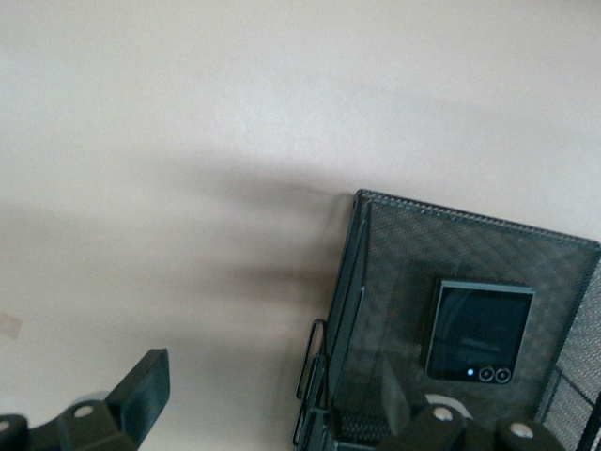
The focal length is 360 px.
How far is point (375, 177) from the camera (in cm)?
33.5
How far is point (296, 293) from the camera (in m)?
0.358
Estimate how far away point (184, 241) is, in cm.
34.7
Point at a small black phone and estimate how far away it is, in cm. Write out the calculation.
Position in the image: (480, 332)
Edge pixels: (465, 381), (487, 283)
Apparent size = sqrt((487 - 465)^2 + (381 - 283)^2) = 100 px
True size: about 8.1 cm
Distance from the camera = focal length * true size / apparent size = 360 * 8.1 / 100 = 29.2 cm
